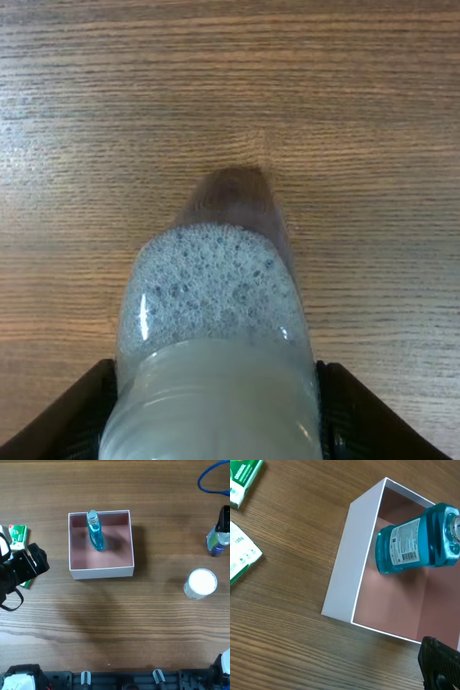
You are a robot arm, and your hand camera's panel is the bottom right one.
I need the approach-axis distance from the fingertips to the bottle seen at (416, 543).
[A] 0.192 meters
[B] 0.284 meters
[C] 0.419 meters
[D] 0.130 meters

A

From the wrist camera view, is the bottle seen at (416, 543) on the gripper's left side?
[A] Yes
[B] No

B

